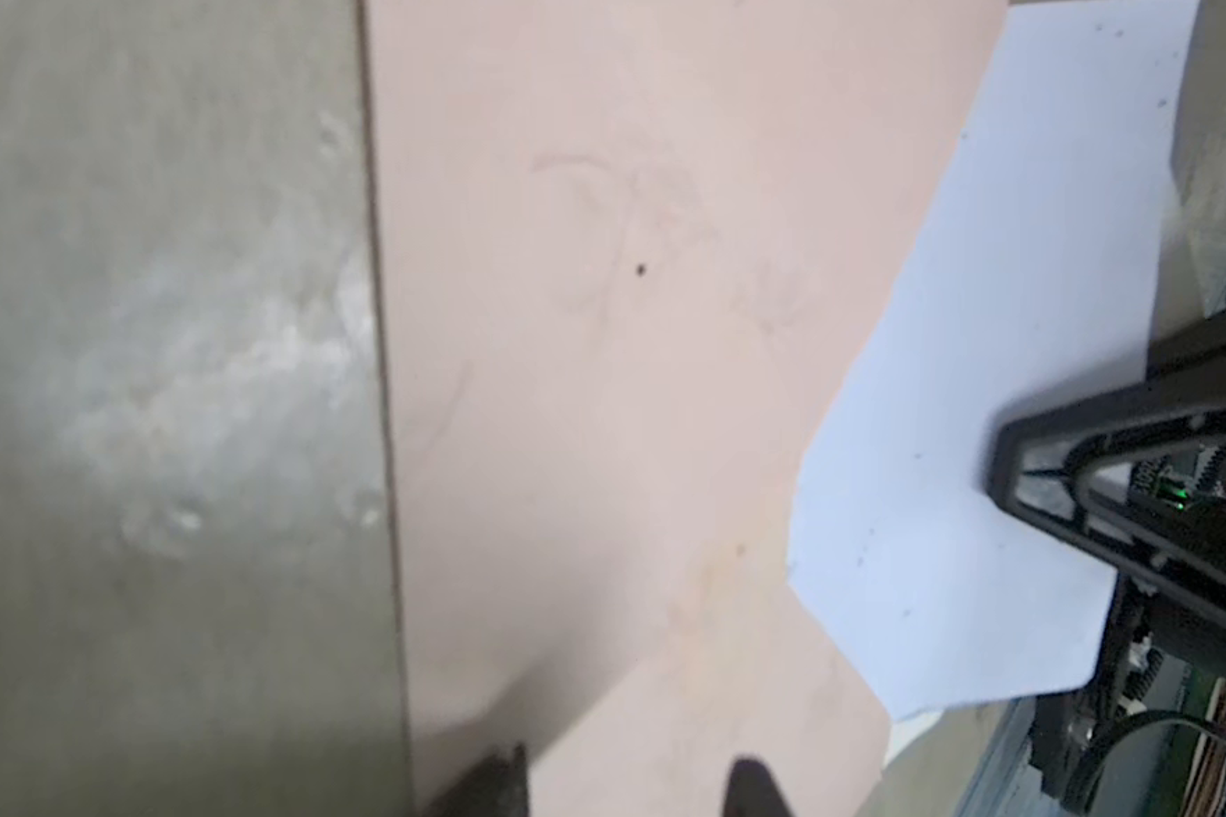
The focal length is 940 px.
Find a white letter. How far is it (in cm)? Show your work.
Pixel: (1001, 365)
Opposite edges: (914, 713), (1077, 0)
Size in pixels = √((1077 - 914)² + (713 - 0)²) = 731 px
Real size ≈ 12.3 cm
Distance = focal length × real size / size in pixels = 940 × 12.3 / 731 = 15.8 cm
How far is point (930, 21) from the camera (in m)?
0.125
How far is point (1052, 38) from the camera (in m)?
0.141
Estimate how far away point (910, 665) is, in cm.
17.3
